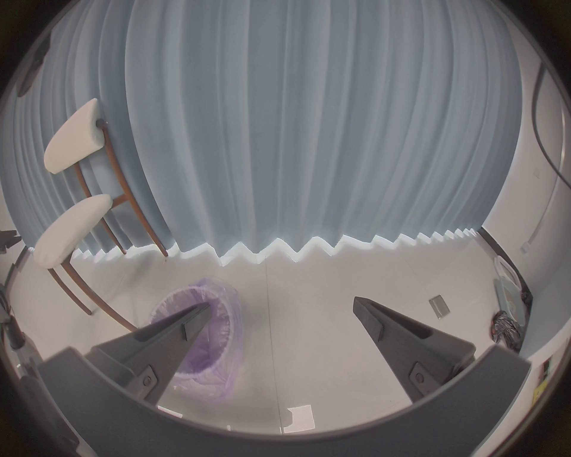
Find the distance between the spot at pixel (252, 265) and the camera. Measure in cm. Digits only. 71.5
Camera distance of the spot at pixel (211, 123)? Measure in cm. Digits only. 41.4
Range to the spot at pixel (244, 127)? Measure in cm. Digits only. 37.8
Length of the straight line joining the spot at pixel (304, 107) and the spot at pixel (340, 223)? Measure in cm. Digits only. 49.6
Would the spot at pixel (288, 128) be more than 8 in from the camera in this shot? Yep
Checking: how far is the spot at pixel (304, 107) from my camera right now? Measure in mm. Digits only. 384
